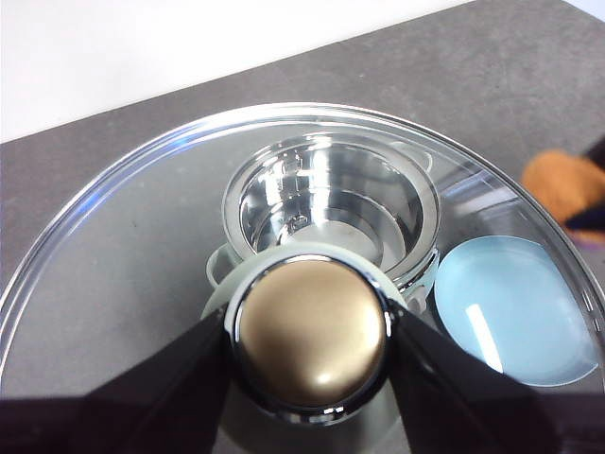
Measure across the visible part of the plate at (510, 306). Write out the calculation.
Actual size ≈ 19.2 cm
Edges: (471, 240), (547, 386)
Size in pixels = sqrt((547 - 471)^2 + (386 - 240)^2) = 165 px
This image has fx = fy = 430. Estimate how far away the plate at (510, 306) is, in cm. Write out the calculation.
Distance from the camera = focal length * actual size / size in pixels = 430 * 19.2 / 165 = 50.0 cm
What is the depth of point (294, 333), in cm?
10.2
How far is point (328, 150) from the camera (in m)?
0.534
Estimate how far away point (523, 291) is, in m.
0.540
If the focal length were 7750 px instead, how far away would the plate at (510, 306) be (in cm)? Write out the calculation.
Distance from the camera = focal length * actual size / size in pixels = 7750 * 19.2 / 165 = 901.8 cm
